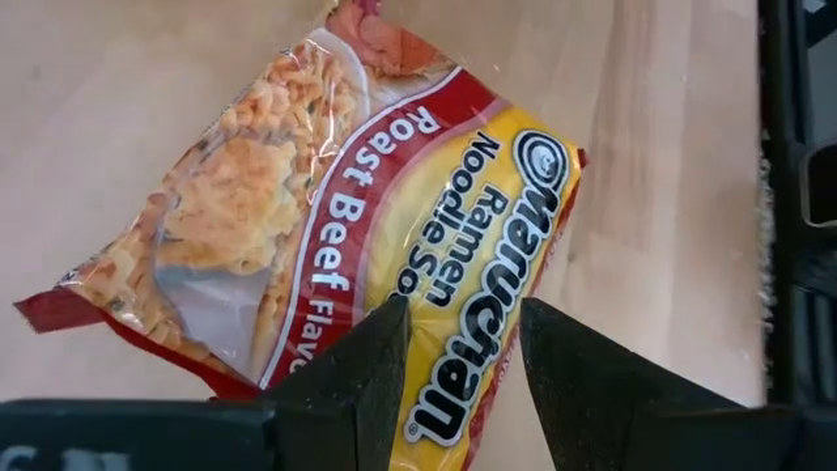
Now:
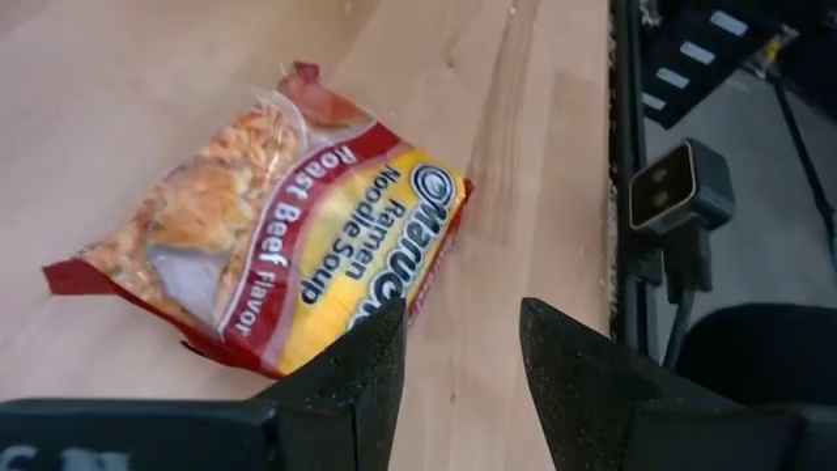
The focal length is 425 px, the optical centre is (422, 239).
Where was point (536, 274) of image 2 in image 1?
[680, 289]
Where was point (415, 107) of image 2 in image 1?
[520, 58]
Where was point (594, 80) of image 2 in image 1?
[741, 13]
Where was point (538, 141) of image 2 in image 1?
[674, 102]
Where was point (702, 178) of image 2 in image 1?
out of view
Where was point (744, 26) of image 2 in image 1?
out of view
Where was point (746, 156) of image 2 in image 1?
out of view
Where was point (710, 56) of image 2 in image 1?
out of view
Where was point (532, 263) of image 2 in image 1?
[674, 274]
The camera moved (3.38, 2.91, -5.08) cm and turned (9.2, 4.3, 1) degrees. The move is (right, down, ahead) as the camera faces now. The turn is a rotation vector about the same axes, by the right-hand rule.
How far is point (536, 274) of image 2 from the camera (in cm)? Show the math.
Same point in image 1: (680, 289)
Lens distortion: small
Without the rotation = (680, 289) rotated by (-9.2, -4.3, -1) degrees = (647, 352)
Shift in x = 647 − 536 = 111 px
Pixels from centre = 647 − 422 = 225 px
Depth = (focal length × move right − pixels from centre × move ahead) / shift = (425 × 3.38 − 225 × (-5.08)) / 111 = (1436.5 − (-1143)) / 111 = 2579.5 / 111 = 23.2 cm
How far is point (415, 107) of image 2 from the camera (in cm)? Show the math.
Same point in image 1: (520, 58)
Lens distortion: small
Without the rotation = (520, 58) rotated by (-9.2, -4.3, -1) degrees = (480, 135)
Shift in x = 480 − 415 = 65 px
Pixels from centre = 480 − 422 = 58 px
Depth = (focal length × move right − pixels from centre × move ahead) / shift = (425 × 3.38 − 58 × (-5.08)) / 65 = (1436.5 − (-294.64)) / 65 = 1731.14 / 65 = 26.6 cm
